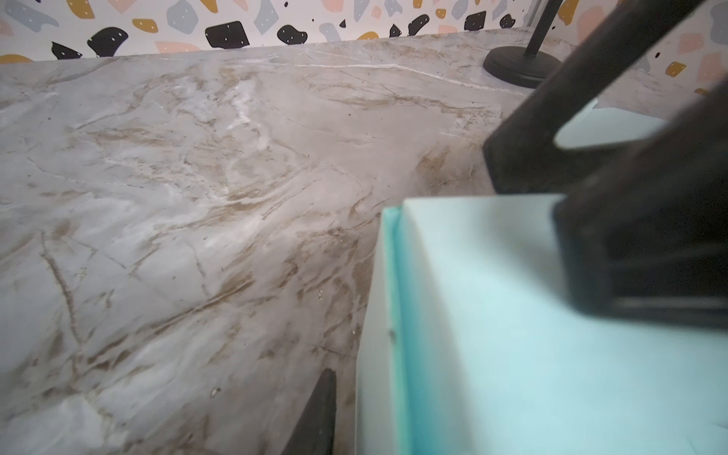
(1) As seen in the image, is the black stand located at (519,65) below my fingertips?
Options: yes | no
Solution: no
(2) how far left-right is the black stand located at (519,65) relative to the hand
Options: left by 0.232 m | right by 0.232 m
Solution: right by 0.232 m
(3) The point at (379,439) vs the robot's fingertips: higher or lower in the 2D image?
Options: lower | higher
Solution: lower
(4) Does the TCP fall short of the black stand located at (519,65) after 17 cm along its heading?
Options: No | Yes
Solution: Yes
